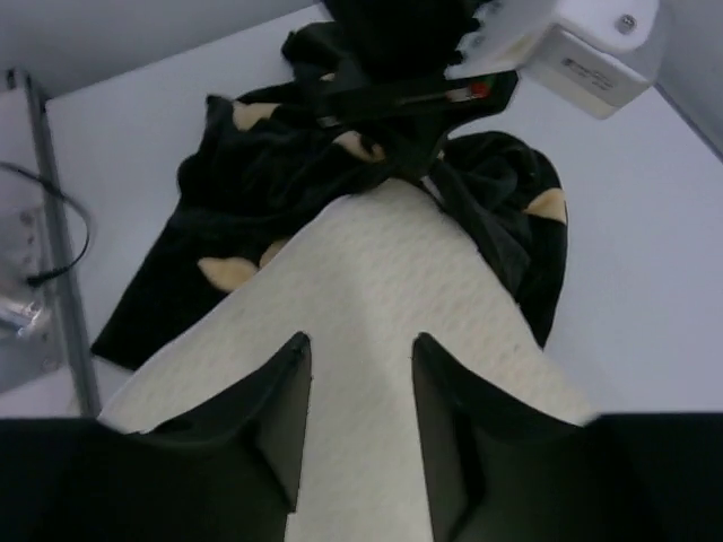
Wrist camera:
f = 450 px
Q1. Estimate the camera's range to the point at 656,227. I need it in centimeters.
A1. It's roughly 45.3 centimetres from the lens.

Q2. how far away is the point at 111,193 from the camera in this shot
I need it in centimeters.
A2. Maybe 51.7 centimetres.

Q3. What's the z-distance of the point at 90,353 from the camera? I need it in centimeters.
A3. The camera is 44.3 centimetres from the point at 90,353.

